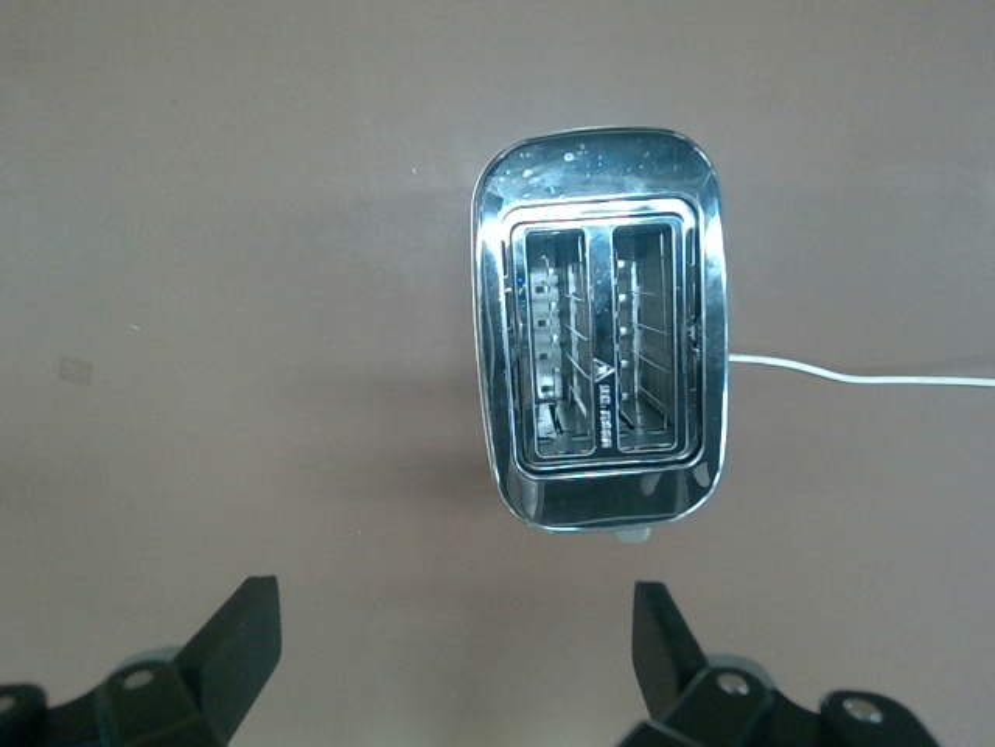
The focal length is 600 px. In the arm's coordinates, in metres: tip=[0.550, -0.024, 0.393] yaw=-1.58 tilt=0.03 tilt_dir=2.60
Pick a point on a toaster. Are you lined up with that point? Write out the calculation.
Toaster: at (602, 329)
Spot straight below the gripper: (485, 423)
Error right in the image ≈ 0.073 m
Error up in the image ≈ 0.058 m
Image right, in the arm's axes = (cos(yaw), sin(yaw)) = (cos(-1.58), sin(-1.58)) = (-0.009, -1.000)
Image up, in the arm's axes = (-sin(yaw), cos(yaw)) = (1.000, -0.009)
Move = error right × image right + error up × image up = 0.073 × (-0.009, -1.000) + 0.058 × (1.000, -0.009) = (0.057, -0.074) m
New position = tip + move = (0.550, -0.024) + (0.057, -0.074) = (0.607, -0.098) m
Distance to move = √(0.057² + (-0.074)²) = 0.093 m
Lined up (within 0.02 m)? 0.093 ≥ 0.02, so no
